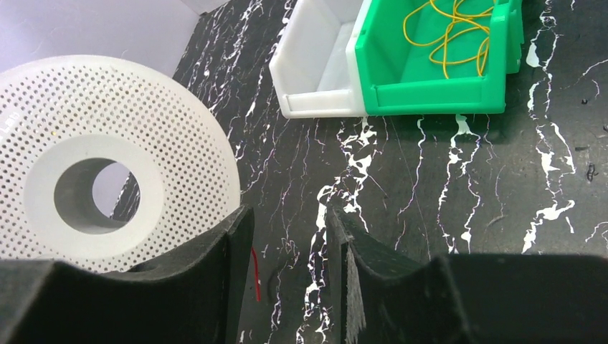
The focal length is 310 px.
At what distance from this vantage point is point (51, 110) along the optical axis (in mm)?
212

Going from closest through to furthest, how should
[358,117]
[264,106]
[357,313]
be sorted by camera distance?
[357,313] < [358,117] < [264,106]

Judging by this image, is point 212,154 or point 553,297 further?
point 212,154

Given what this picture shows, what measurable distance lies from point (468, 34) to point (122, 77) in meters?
0.313

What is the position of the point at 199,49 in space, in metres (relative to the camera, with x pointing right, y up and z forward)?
(-0.257, 0.307, 0.758)

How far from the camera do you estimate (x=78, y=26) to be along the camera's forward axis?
26.52 inches

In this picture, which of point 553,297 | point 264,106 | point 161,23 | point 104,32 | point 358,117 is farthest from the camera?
point 161,23

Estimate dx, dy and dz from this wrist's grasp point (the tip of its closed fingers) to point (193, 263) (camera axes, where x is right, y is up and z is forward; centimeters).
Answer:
(-1.9, -0.4, -7.3)

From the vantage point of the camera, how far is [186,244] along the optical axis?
0.094 m

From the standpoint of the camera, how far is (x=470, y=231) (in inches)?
9.44

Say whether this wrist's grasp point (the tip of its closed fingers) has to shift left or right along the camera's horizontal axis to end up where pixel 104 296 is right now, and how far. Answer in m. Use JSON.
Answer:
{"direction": "left", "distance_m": 0.020}

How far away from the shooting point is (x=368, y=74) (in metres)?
0.291

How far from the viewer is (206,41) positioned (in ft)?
2.476

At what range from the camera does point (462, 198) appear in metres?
0.254

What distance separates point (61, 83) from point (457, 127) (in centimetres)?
31.4

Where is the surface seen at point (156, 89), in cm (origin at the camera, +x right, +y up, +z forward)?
(-10.7, 6.2, 22.4)

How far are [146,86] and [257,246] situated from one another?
0.721 ft

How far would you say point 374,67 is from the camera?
0.295 m

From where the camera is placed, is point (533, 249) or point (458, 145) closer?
point (533, 249)

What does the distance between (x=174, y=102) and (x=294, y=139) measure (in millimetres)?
200

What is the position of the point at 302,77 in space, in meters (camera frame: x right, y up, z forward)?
(-0.003, 0.125, 0.395)

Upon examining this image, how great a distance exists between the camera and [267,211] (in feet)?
1.268

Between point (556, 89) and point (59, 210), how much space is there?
0.385 meters

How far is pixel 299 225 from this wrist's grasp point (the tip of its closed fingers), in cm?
20.1

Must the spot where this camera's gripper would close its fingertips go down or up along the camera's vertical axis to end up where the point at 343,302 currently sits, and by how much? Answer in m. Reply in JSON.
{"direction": "down", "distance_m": 0.020}

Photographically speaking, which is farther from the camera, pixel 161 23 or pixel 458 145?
pixel 161 23

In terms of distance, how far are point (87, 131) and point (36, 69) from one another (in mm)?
50
